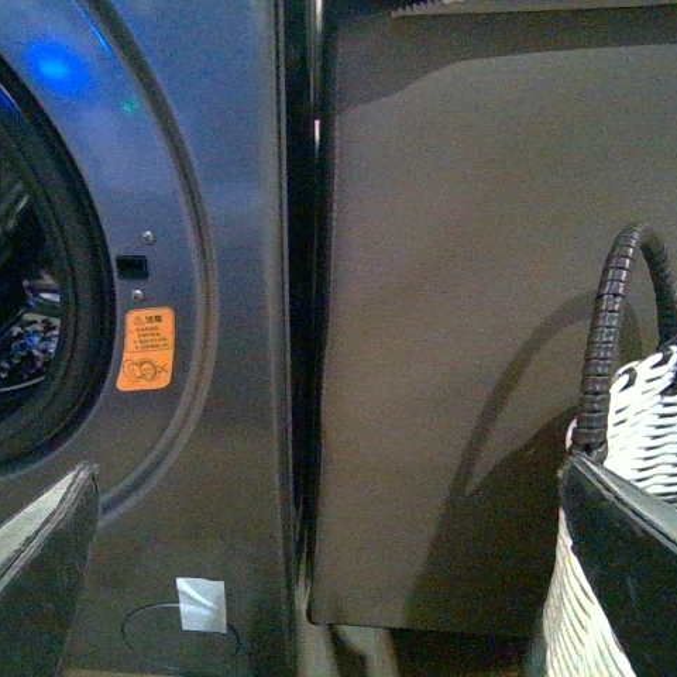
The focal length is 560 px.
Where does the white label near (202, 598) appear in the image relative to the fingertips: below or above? below
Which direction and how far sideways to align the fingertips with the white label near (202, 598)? 66 mm to the left
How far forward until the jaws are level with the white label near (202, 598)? 226 mm
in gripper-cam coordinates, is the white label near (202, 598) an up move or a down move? down
